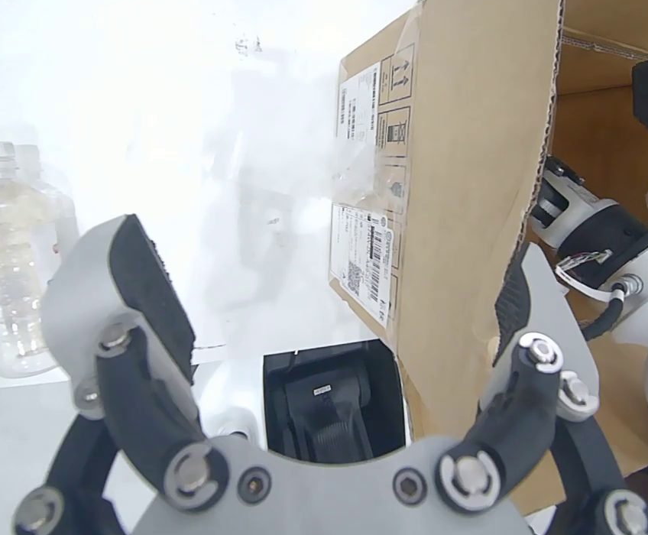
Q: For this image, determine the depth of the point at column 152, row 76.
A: 303 mm
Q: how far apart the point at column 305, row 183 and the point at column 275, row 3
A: 171 mm
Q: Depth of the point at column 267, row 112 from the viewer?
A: 340 mm
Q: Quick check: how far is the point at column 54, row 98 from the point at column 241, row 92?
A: 155 mm
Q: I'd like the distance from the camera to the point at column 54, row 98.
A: 288 mm
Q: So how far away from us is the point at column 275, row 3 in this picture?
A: 312 mm
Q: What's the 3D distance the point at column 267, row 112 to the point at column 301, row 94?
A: 39 mm
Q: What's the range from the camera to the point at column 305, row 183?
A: 371 mm
